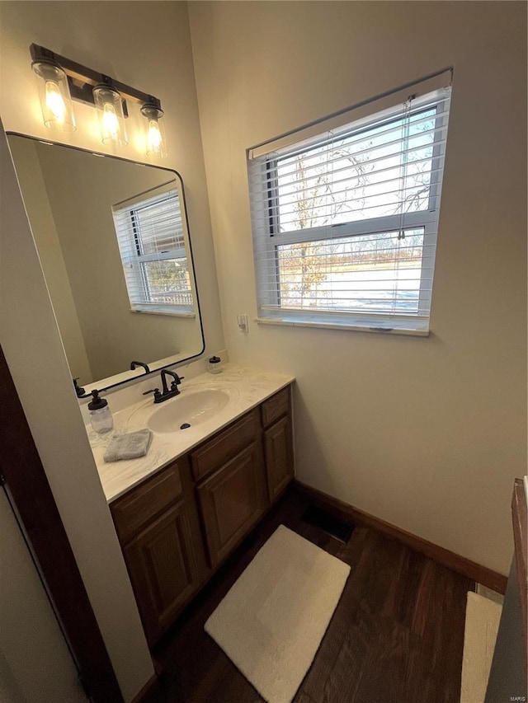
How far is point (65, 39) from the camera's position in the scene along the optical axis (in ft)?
3.55

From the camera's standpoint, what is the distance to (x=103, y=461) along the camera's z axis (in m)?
1.04

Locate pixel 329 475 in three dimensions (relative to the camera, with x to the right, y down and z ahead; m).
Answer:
(0.41, 0.77, 1.74)

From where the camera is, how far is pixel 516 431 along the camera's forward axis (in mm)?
1109

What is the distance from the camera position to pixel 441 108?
104 centimetres

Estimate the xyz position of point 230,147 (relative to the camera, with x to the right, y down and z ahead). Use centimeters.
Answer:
(-18, -111, 152)

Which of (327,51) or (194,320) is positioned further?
(194,320)

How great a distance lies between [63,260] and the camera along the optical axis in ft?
3.90

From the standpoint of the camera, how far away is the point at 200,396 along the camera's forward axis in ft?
5.24

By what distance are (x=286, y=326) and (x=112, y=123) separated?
1.21 m

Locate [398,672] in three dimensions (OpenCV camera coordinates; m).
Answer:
(0.51, 1.22, 1.07)

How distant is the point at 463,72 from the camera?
3.09 feet

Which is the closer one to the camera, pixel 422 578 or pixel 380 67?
pixel 380 67

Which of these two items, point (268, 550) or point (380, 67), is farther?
point (268, 550)

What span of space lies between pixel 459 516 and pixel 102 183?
7.47 ft

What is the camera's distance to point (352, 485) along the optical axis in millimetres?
1659

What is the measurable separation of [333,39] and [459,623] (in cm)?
249

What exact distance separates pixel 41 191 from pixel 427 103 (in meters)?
1.53

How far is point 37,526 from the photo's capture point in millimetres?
676

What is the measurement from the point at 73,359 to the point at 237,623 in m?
1.38

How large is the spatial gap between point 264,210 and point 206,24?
920mm
